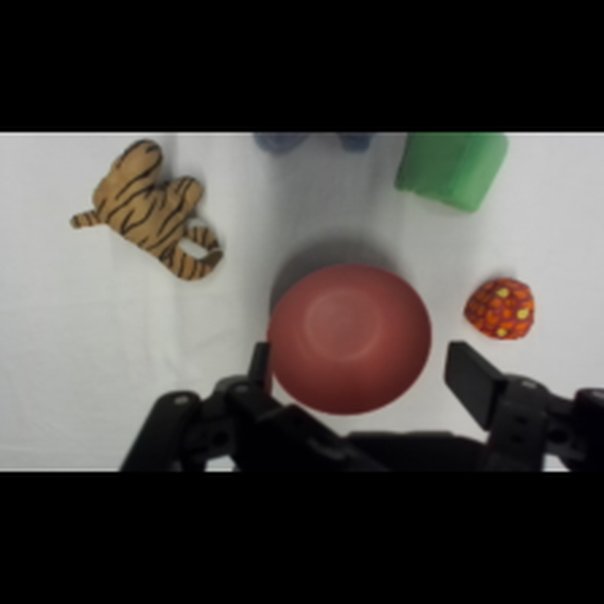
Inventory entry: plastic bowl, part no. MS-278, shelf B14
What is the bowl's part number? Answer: MS-278
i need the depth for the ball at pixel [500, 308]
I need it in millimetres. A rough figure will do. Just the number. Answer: 349
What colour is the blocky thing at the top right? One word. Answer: Green
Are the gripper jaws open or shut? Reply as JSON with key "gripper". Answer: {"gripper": "open"}
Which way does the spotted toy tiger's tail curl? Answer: The toy tiger has stripes, not spots.
